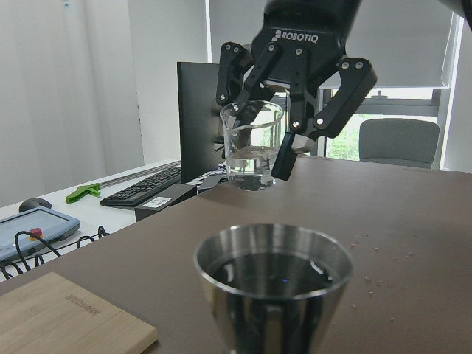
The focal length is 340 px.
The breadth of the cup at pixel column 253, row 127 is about 46 millimeters.
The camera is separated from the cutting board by 442 millimeters.
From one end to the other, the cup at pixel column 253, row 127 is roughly 71 millimeters.
